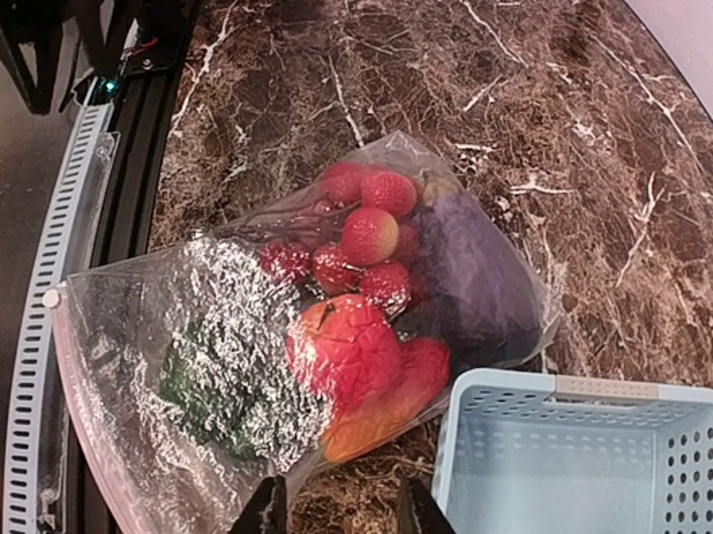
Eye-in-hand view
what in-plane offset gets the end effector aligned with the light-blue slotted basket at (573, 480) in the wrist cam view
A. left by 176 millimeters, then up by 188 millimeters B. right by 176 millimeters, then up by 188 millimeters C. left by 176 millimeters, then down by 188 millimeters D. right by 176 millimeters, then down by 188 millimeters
D.
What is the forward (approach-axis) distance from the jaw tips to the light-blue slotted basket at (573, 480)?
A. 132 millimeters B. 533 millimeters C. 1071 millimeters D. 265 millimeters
A.
